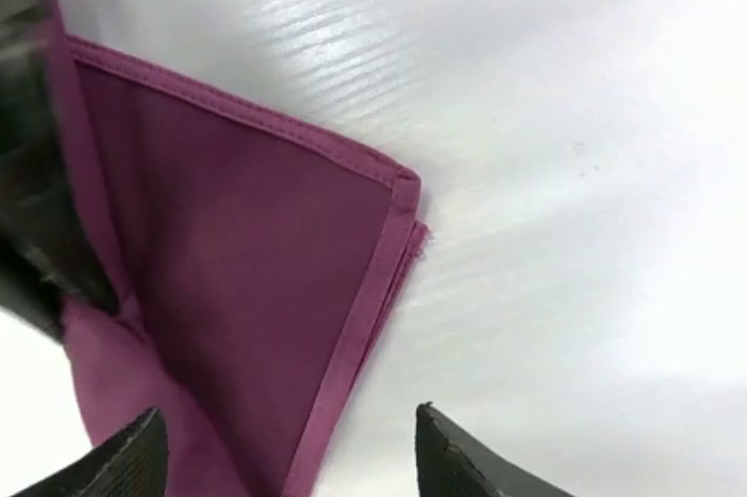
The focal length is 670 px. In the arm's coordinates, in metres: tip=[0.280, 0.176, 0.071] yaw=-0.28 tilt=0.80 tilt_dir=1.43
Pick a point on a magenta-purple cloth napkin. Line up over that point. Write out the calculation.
Magenta-purple cloth napkin: pixel (233, 249)
Going straight down, the gripper lands at: (318, 384)
Error right in the picture ≈ -0.027 m
Error up in the picture ≈ 0.043 m
Picture right, in the arm's axes = (cos(yaw), sin(yaw)) = (cos(-0.28), sin(-0.28)) = (0.961, -0.276)
Picture up, in the arm's axes = (-sin(yaw), cos(yaw)) = (0.276, 0.961)
Move = error right · picture right + error up · picture up = -0.027 · (0.961, -0.276) + 0.043 · (0.276, 0.961) = (-0.014, 0.049) m
New position = tip + move = (0.280, 0.176) + (-0.014, 0.049) = (0.266, 0.225) m
Length of the move = √((-0.014)² + 0.049²) = 0.051 m
Lined up before the move (within 0.02 m)? 0.051 ≥ 0.02, so no
